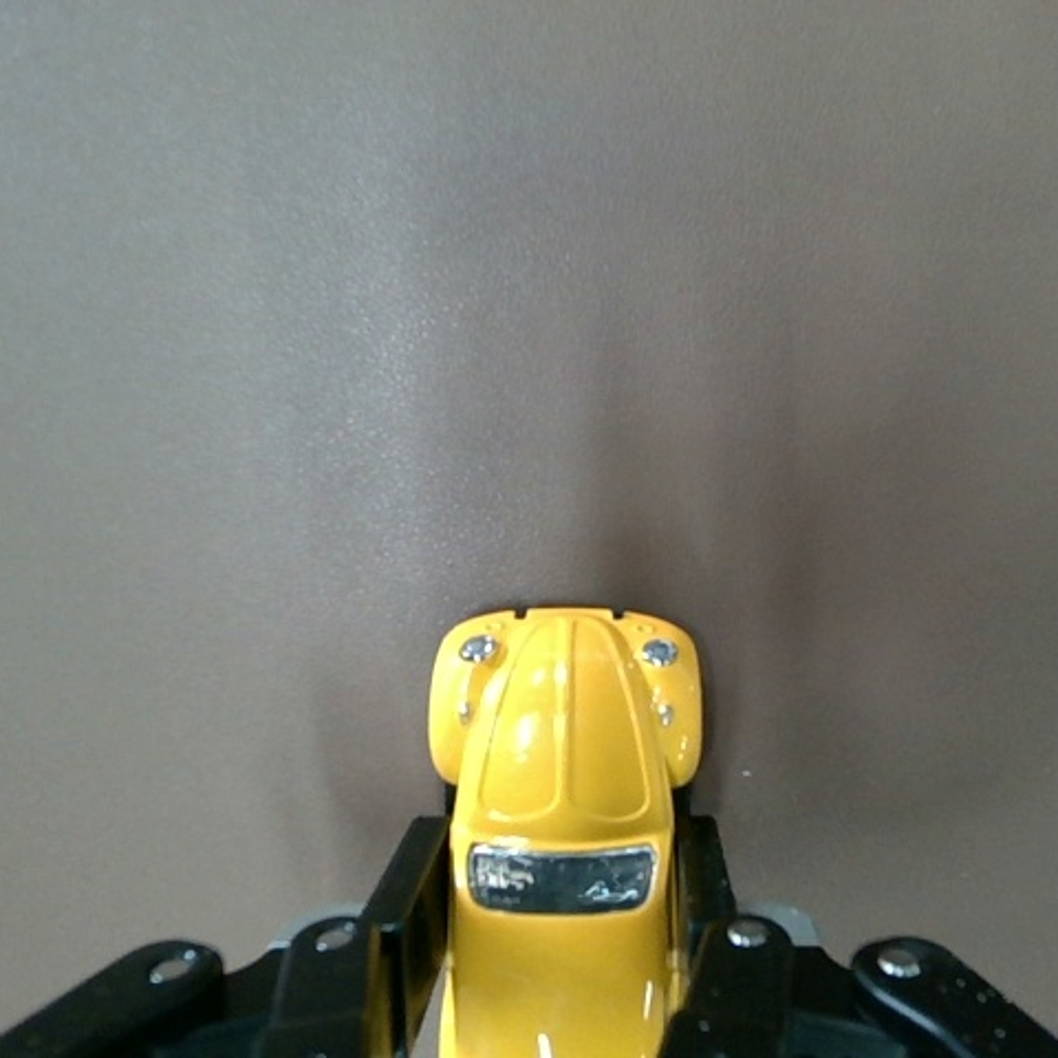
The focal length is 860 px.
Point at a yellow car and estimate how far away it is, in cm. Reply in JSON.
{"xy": [567, 710], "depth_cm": 13.6}
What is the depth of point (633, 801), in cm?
13.5
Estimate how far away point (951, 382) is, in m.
0.154
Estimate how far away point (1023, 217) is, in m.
0.150
